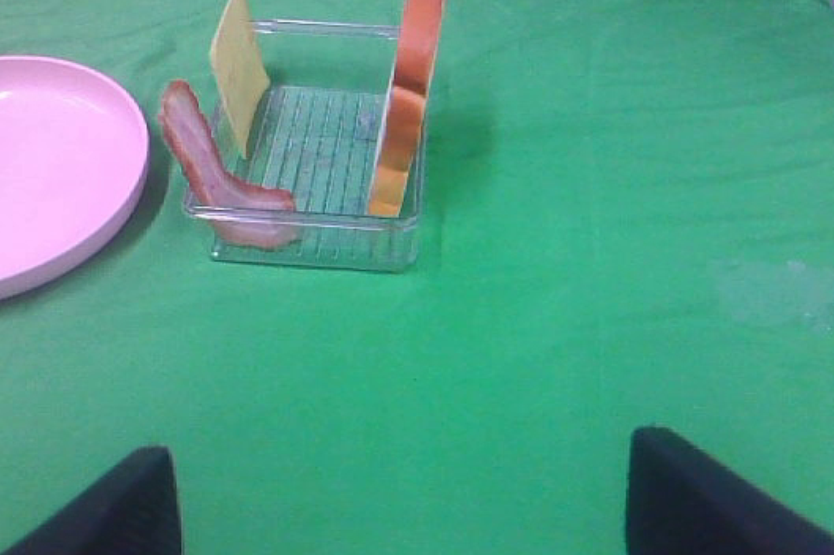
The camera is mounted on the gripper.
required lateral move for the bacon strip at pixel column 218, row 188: left
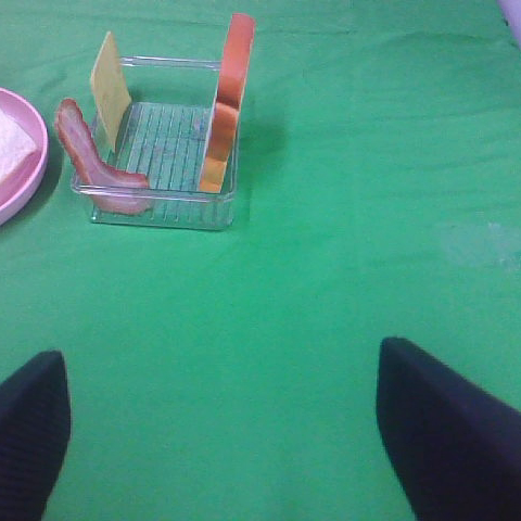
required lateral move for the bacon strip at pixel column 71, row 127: left
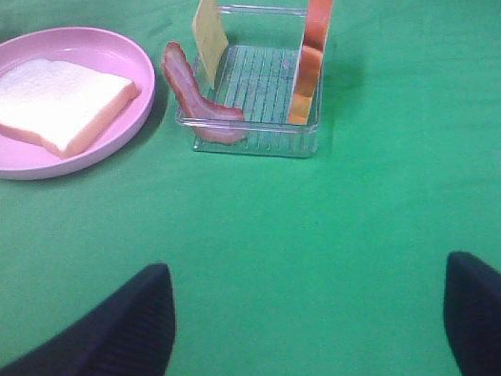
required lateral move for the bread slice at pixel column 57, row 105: left
